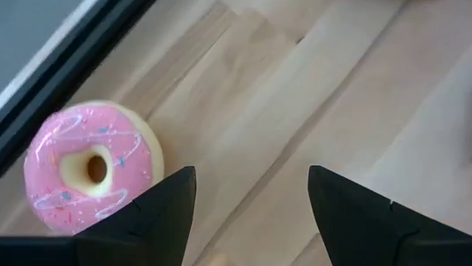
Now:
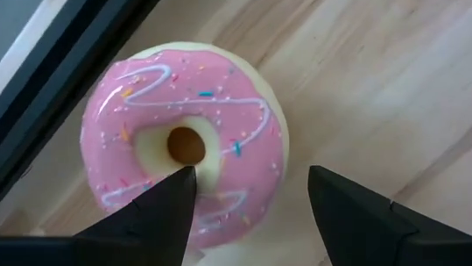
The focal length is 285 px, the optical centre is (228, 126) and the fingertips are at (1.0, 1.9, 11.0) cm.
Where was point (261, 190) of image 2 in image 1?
[136, 188]
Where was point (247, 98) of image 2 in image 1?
[127, 131]
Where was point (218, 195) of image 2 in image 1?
[110, 194]
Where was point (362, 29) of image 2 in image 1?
[209, 92]
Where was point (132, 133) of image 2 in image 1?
[58, 157]
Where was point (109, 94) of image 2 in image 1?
[45, 134]
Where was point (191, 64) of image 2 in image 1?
[94, 113]
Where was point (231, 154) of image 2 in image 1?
[118, 166]
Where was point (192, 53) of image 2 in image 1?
[95, 107]
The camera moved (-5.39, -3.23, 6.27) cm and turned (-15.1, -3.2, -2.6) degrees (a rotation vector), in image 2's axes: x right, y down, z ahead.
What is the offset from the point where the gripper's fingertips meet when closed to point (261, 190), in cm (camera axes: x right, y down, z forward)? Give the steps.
In image 1: (136, 188)
Lens distortion: small
With the camera's turn undone = (136, 188) rotated by (15.1, 3.2, 2.6) degrees = (154, 108)
Disparity in x = 154 - 261 = -107 px
Pixels from centre = 154 - 228 = -74 px
Depth = (focal length * move right - pixels from centre * move ahead) / disparity = (285 * (-5.39) - (-74) * 6.27) / (-107) = (-1536.15 - (-463.98)) / (-107) = -1072.17 / (-107) = 10.0 cm
Right of the camera = (x - centre x) * depth / focal length = (261 - 228) * 10.0 / 285 = 1.2 cm
Down from the camera = (y - centre y) * depth / focal length = (190 - 126) * 10.0 / 285 = 2.2 cm
From the fingertips = (right, down, depth) - fingertips = (1.2, 2.2, 10.0) - (1.0, 1.9, 11.0) = (0.2, 0.3, -1.0) cm
Between the fingers? yes
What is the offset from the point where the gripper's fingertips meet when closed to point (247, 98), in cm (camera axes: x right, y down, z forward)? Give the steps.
In image 1: (127, 131)
Lens distortion: small
With the camera's turn undone = (127, 131) rotated by (15.1, 3.2, 2.6) degrees = (143, 51)
Disparity in x = 143 - 247 = -104 px
Pixels from centre = 143 - 228 = -85 px
Depth = (focal length * move right - pixels from centre * move ahead) / disparity = (285 * (-5.39) - (-85) * 6.27) / (-104) = (-1536.15 - (-532.95)) / (-104) = -1003.2 / (-104) = 9.6 cm
Right of the camera = (x - centre x) * depth / focal length = (247 - 228) * 9.6 / 285 = 0.6 cm
Down from the camera = (y - centre y) * depth / focal length = (98 - 126) * 9.6 / 285 = -0.9 cm
From the fingertips = (right, down, depth) - fingertips = (0.6, -0.9, 9.6) - (1.0, 1.9, 11.0) = (-0.4, -2.8, -1.4) cm
Between the fingers? no
